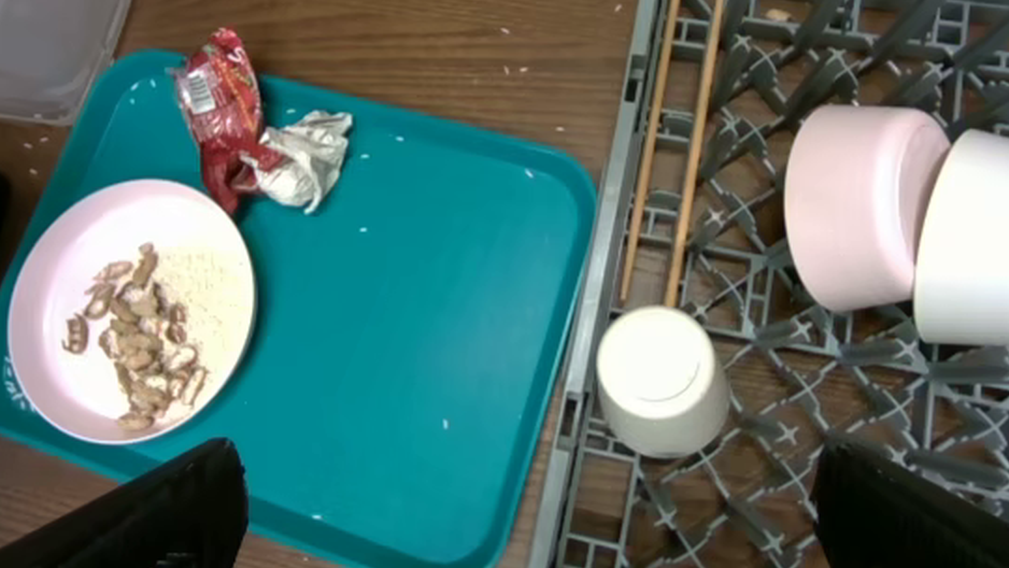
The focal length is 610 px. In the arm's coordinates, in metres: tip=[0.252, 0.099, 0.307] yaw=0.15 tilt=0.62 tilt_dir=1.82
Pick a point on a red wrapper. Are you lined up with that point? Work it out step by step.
Red wrapper: pixel (213, 83)
Where the gripper would land if it went straight down: (566, 400)
Offset right in the picture ≈ -0.259 m
Offset up in the picture ≈ 0.221 m
Picture right, in the arm's axes = (cos(yaw), sin(yaw)) = (cos(0.15), sin(0.15)) = (0.989, 0.149)
Picture up, in the arm's axes = (-sin(yaw), cos(yaw)) = (-0.149, 0.989)
Move = offset right × picture right + offset up × picture up = -0.259 × (0.989, 0.149) + 0.221 × (-0.149, 0.989) = (-0.289, 0.180) m
Goal = tip + move = (0.252, 0.099) + (-0.289, 0.180) = (-0.037, 0.279) m
Distance to move = √((-0.289)² + 0.180²) = 0.340 m
Lined up (within 0.02 m)? 0.340 ≥ 0.02, so no
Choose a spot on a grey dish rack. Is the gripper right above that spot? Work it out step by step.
Grey dish rack: pixel (961, 402)
Where the gripper would land if it went straight down: (566, 400)
Offset right in the picture ≈ 0.237 m
Offset up in the picture ≈ -0.004 m
Picture right, in the arm's axes = (cos(yaw), sin(yaw)) = (cos(0.15), sin(0.15)) = (0.989, 0.149)
Picture up, in the arm's axes = (-sin(yaw), cos(yaw)) = (-0.149, 0.989)
Move = offset right × picture right + offset up × picture up = 0.237 × (0.989, 0.149) + (-0.004) × (-0.149, 0.989) = (0.235, 0.031) m
Goal = tip + move = (0.252, 0.099) + (0.235, 0.031) = (0.487, 0.130) m
Distance to move = √(0.235² + 0.031²) = 0.237 m
Lined up (within 0.02 m)? 0.237 ≥ 0.02, so no
